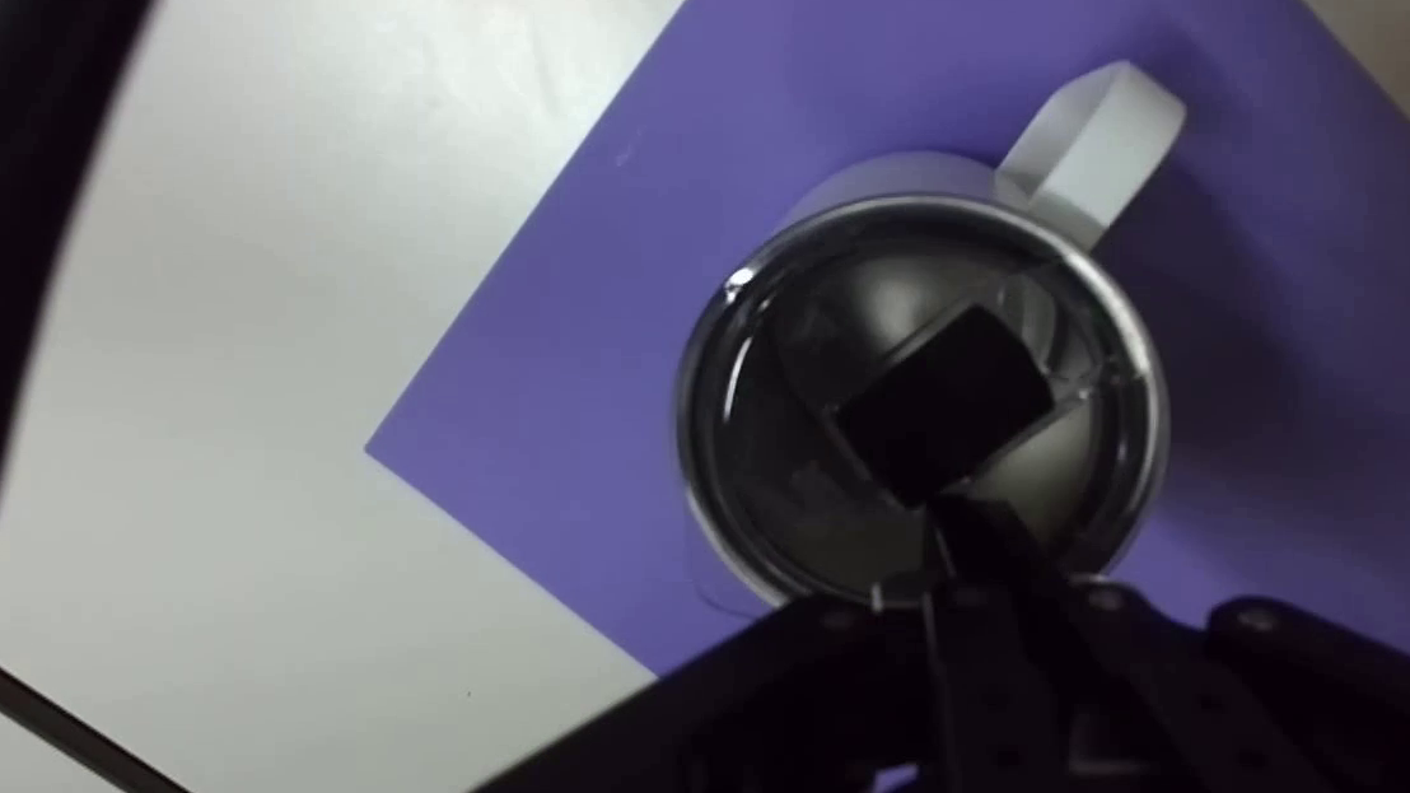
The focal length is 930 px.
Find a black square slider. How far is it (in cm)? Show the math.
Position in the image: (946, 404)
Edges: (870, 470), (1026, 346)
Apparent span = √((1026 − 870)² + (470 − 346)²) = 199 px
True span ≈ 3.6 cm
Depth = focal length × true span ÷ apparent span = 930 × 3.6 ÷ 199 = 16.8 cm
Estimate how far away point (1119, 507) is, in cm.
17.2
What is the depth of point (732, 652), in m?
0.11
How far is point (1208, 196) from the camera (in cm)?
23.7
